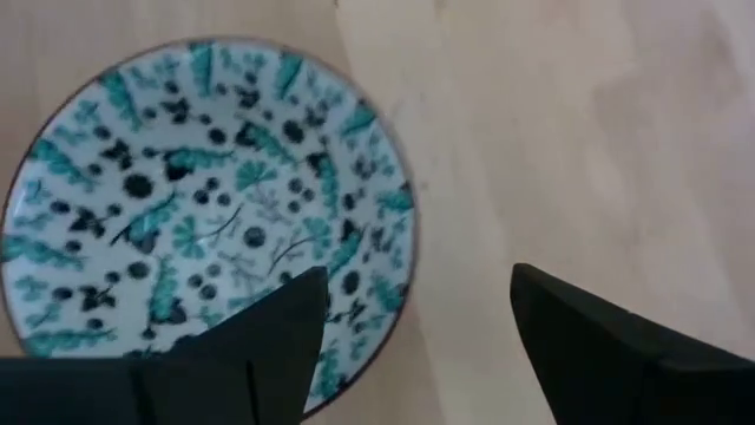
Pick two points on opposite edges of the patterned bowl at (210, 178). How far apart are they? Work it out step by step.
Physical size ≈ 12.2 cm
Edge pixels: (17, 170), (413, 253)
Size in the image = √((413 − 17)² + (253 − 170)²) = 405 px
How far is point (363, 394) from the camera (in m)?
0.16
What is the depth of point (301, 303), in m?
0.08
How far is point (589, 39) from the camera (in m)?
0.19
